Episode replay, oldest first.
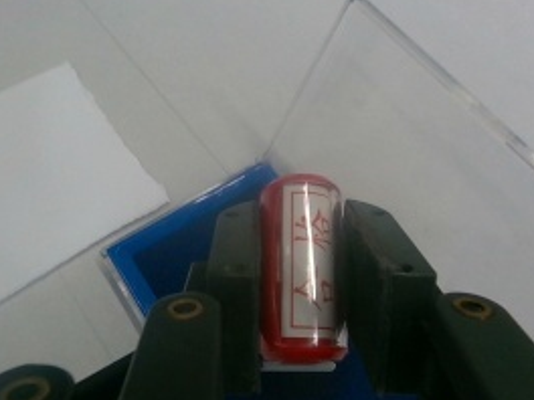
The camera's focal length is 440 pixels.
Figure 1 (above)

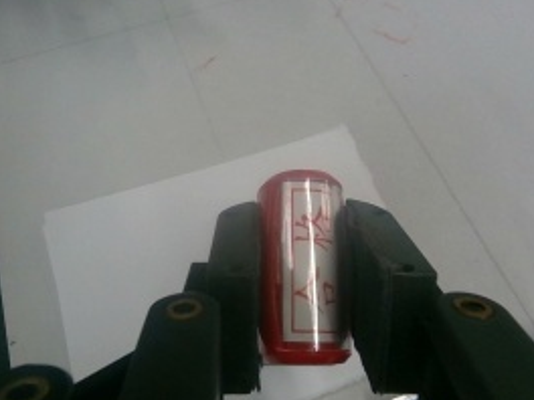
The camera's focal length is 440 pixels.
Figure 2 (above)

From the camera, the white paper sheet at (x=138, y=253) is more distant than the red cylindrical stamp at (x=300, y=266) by 9.4cm.
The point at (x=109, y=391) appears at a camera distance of 6.6cm.
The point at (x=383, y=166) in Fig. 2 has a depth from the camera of 20.7cm.
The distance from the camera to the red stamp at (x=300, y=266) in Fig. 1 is 9.1cm.
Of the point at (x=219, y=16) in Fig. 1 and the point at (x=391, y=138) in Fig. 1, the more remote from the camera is the point at (x=219, y=16) in Fig. 1.
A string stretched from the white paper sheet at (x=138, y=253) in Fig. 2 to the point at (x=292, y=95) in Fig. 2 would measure 10.9cm.
